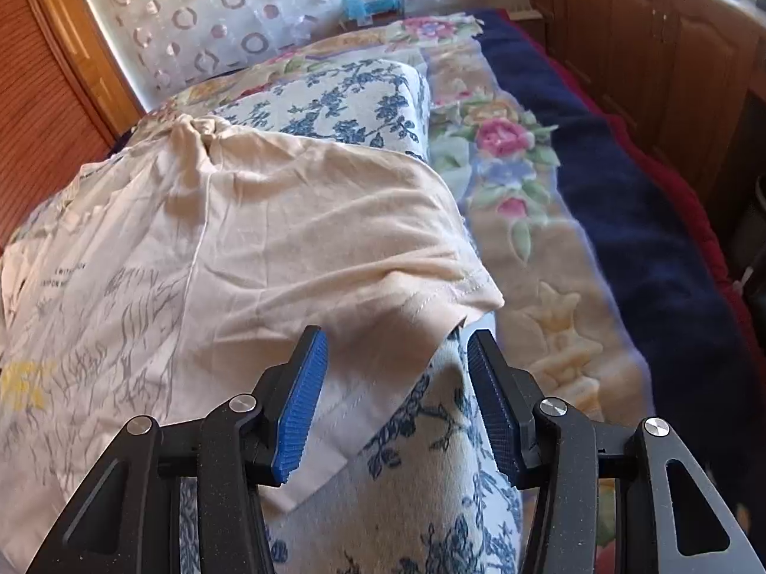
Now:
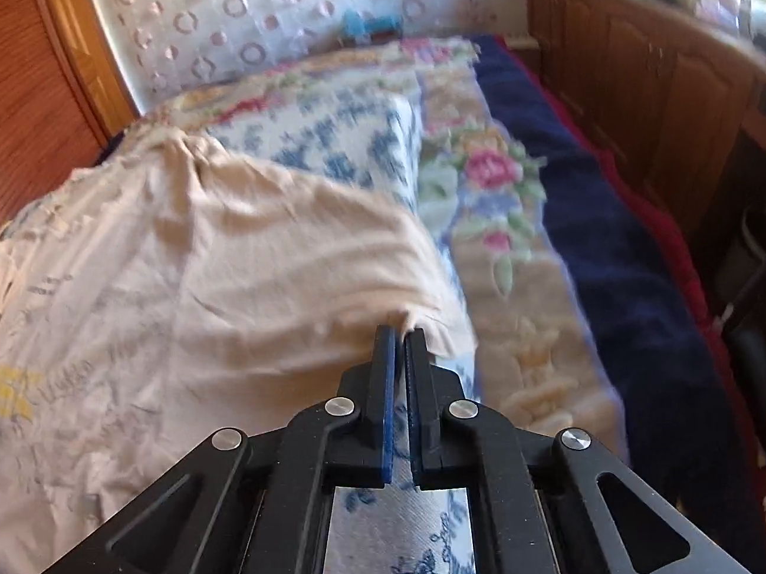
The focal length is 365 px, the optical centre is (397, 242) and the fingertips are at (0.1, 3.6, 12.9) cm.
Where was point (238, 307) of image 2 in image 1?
[251, 272]
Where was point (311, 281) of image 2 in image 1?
[326, 239]
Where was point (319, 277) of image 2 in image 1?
[334, 234]
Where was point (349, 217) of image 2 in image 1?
[362, 175]
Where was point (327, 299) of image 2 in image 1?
[343, 255]
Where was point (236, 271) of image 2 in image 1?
[248, 237]
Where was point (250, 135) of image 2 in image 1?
[258, 111]
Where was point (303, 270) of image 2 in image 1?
[317, 228]
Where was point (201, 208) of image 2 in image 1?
[211, 180]
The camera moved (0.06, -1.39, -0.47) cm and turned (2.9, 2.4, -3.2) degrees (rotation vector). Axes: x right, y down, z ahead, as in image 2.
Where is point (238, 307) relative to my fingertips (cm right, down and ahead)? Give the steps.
Same point in image 1: (251, 272)
Lens distortion: too large to triangulate
Depth: about 16.7 cm
Right of the camera: about -7.9 cm
Down from the camera: about 3.3 cm
From the fingertips = (right, down, depth) - fingertips = (-7.9, 3.3, 16.7) - (0.1, 3.6, 12.9) = (-8.0, -0.3, 3.8) cm
Would closing now pinch that exact spot? no
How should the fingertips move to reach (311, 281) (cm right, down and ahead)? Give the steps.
Same point in image 1: (326, 239)
Lens distortion: small
Corrected for the turn = (326, 239) rotated by (-2.9, -2.4, 3.2) degrees = (310, 253)
Parallax in y = 253 - 281 = -28 px
Pixels from centre = 253 - 242 = 11 px
Depth = (focal length * move down - pixels from centre * move ahead) / parallax = (365 * (-1.39) - 11 * (-0.47)) / (-28) = (-507.35 - (-5.17)) / (-28) = -502.18 / (-28) = 17.9 cm
Right of the camera = (x - centre x) * depth / focal length = (311 - 397) * 17.9 / 365 = -4.2 cm
Down from the camera = (y - centre y) * depth / focal length = (281 - 242) * 17.9 / 365 = 1.9 cm
From the fingertips = (right, down, depth) - fingertips = (-4.2, 1.9, 17.9) - (0.1, 3.6, 12.9) = (-4.3, -1.7, 5.0) cm
Would closing now pinch that exact spot? no
